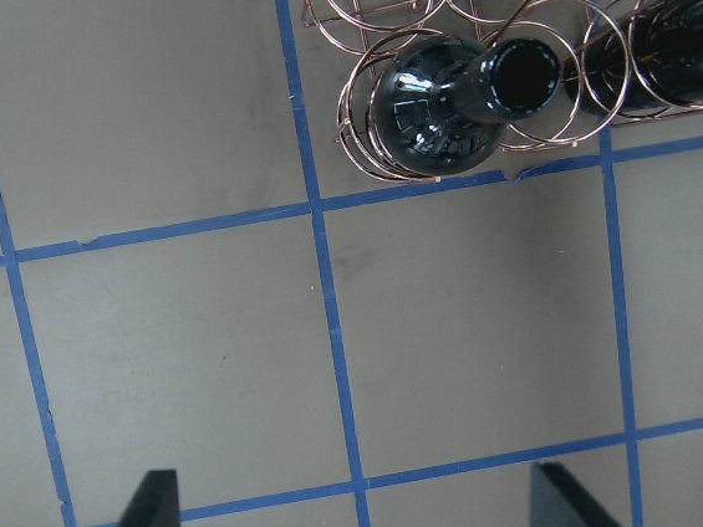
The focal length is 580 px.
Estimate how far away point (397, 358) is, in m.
0.477
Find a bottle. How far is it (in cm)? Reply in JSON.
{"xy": [447, 97], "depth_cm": 26.4}
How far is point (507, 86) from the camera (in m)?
0.203
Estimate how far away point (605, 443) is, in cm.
49.4
